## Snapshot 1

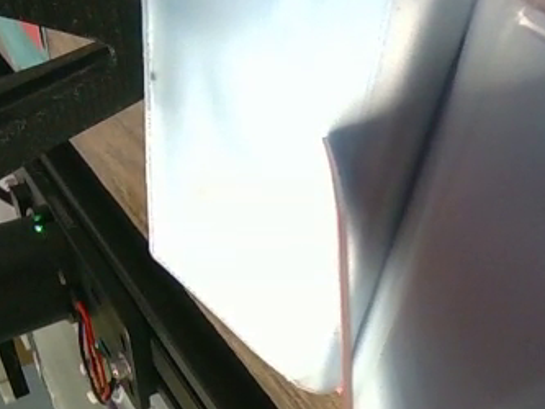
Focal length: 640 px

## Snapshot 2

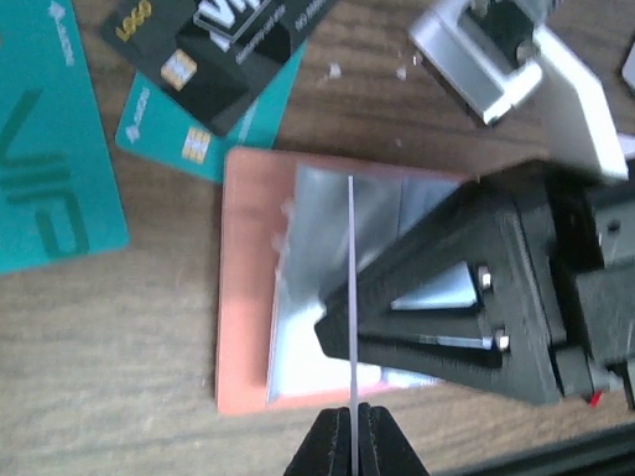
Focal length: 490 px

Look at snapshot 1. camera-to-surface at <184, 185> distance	14.3 cm
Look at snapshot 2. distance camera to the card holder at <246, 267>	19.8 cm
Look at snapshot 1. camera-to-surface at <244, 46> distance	11.3 cm
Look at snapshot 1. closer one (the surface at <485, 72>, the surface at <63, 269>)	the surface at <485, 72>
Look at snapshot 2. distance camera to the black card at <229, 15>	18.6 cm
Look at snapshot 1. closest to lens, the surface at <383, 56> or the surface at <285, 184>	the surface at <383, 56>
